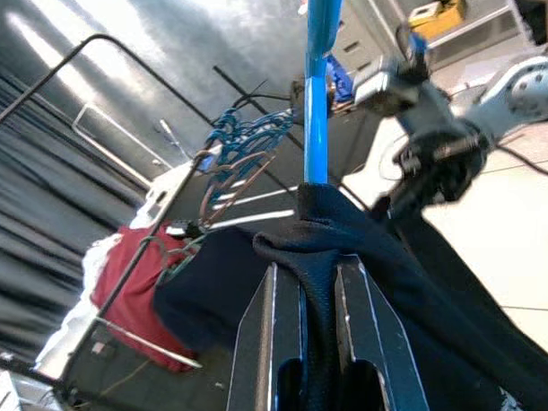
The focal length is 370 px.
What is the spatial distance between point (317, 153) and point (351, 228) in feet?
0.091

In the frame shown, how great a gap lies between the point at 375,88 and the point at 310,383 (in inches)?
11.74

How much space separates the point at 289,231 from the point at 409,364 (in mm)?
45

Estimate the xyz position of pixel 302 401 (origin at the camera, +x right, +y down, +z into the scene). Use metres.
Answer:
(0.005, 0.036, 0.066)

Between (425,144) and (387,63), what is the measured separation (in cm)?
8.6

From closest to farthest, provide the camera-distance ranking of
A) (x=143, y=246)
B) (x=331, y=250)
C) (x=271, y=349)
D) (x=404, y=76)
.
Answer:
(x=271, y=349), (x=331, y=250), (x=404, y=76), (x=143, y=246)

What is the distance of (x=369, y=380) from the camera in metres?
0.063

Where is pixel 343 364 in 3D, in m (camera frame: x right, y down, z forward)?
(0.013, 0.029, 0.066)

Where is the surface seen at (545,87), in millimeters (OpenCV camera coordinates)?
(258, -112, 334)

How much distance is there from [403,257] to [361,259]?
0.050 ft

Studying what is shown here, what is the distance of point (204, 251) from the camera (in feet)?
3.135

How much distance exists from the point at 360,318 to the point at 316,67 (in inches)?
3.43

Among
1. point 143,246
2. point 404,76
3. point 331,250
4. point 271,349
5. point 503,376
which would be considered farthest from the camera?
point 143,246

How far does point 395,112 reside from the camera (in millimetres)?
346

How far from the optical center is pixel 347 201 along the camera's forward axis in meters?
0.108

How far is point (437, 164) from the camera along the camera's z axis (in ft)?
1.136

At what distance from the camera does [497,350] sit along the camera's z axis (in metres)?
0.116

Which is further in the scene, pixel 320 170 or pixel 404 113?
pixel 404 113

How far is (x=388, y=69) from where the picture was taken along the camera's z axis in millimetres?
316

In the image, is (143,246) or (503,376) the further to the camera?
(143,246)

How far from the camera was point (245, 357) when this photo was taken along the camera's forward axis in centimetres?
6.8

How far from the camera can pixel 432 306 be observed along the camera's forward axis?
10.5 cm

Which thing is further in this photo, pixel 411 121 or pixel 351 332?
pixel 411 121
